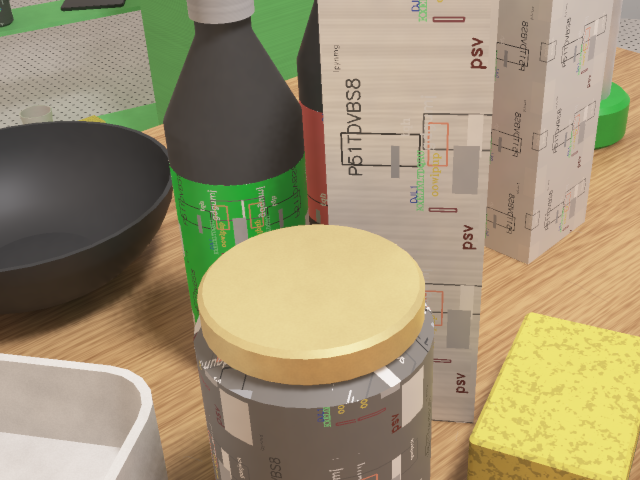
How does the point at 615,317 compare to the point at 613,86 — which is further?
the point at 613,86

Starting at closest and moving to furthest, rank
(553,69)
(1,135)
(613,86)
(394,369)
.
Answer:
(394,369), (553,69), (1,135), (613,86)

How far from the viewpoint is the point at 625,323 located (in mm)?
510

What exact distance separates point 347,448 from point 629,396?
0.533 ft

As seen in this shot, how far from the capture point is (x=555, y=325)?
448mm

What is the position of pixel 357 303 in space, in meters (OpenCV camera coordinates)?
(0.013, 0.022, 0.308)

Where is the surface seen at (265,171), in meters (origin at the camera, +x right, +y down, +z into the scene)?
(-0.025, -0.032, 0.412)

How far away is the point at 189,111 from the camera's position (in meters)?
0.40

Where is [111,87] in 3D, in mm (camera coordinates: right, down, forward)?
(-593, -433, 2519)

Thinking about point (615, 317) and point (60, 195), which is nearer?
point (615, 317)

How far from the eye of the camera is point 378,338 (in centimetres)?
29.3

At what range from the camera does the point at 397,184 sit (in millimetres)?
380

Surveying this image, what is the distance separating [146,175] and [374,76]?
29.2cm

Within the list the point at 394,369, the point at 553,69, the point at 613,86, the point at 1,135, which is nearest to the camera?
the point at 394,369

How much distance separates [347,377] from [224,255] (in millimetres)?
75

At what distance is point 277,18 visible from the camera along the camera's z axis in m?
1.50

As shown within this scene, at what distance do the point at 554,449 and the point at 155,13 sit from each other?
145.5 centimetres

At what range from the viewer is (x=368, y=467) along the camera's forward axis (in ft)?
1.03

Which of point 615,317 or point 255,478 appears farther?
point 615,317

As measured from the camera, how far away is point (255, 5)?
145.6 centimetres

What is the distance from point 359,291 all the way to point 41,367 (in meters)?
0.19

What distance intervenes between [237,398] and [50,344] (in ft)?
0.83

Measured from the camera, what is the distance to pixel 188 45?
1622 millimetres
